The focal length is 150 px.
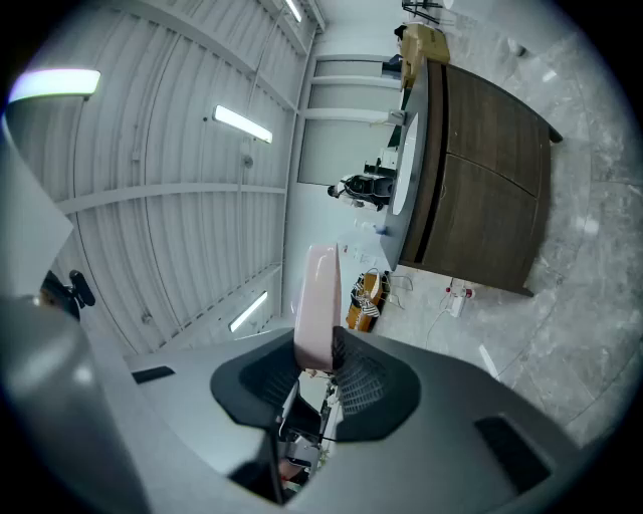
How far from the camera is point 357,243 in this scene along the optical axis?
133.36 inches

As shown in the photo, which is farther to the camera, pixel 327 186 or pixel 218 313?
pixel 327 186

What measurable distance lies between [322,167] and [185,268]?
322.8 cm

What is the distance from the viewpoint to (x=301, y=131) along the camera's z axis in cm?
286.9

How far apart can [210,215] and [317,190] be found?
225.8 centimetres

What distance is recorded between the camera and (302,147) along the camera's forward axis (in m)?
3.062

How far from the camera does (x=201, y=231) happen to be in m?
1.795

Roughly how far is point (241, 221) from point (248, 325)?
2614 millimetres

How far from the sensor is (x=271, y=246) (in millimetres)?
3711

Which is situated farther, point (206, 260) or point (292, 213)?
point (292, 213)

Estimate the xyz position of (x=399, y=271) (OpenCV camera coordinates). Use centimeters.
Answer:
(143.9, 27.4, 259.1)

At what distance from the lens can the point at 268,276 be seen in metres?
3.553

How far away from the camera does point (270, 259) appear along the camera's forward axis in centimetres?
383.8

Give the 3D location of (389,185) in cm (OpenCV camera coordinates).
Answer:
(98.1, -103.2, 194.8)

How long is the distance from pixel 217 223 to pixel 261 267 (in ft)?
5.536

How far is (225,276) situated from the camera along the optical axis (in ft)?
8.081

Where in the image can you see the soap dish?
(318, 300)

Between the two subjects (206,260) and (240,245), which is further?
(240,245)
